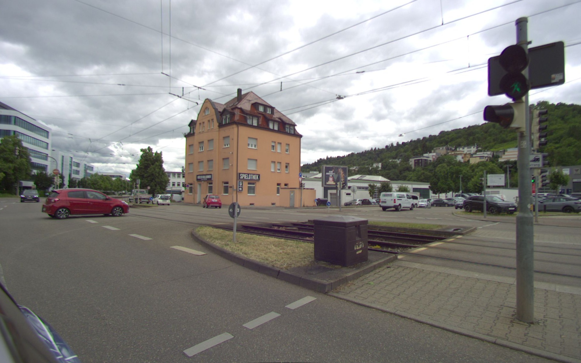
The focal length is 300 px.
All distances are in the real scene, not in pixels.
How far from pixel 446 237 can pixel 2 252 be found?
13.5m

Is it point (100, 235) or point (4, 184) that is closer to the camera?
point (100, 235)

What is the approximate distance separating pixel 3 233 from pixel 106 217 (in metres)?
5.47

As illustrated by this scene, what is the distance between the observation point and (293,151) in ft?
170

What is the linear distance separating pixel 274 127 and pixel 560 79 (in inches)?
1841

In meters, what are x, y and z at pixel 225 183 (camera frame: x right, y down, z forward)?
(-8.98, 0.42, 44.97)

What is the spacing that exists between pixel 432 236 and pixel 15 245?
1285 centimetres

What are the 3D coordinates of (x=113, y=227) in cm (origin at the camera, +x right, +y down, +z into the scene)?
(-684, 184, 1200)

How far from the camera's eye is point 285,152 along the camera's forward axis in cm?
5047

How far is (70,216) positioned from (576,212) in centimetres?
3723

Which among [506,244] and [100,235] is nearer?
[506,244]

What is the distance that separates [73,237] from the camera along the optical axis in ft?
31.1

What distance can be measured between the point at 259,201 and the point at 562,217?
113 ft

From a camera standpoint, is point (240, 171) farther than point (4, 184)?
No

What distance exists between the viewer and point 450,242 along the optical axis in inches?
363

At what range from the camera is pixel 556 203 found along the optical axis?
91.8 feet

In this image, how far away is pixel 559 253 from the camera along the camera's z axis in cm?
754

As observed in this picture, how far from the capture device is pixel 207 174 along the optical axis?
47868 millimetres

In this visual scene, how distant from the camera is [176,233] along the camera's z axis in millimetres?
10233

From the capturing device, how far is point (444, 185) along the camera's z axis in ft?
219

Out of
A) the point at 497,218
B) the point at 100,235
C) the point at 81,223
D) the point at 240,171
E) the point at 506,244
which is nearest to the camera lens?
the point at 506,244

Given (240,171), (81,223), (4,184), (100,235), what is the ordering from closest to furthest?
(100,235), (81,223), (240,171), (4,184)

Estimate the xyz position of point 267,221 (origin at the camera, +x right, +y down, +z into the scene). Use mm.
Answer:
(-1002, 2210, 16588)
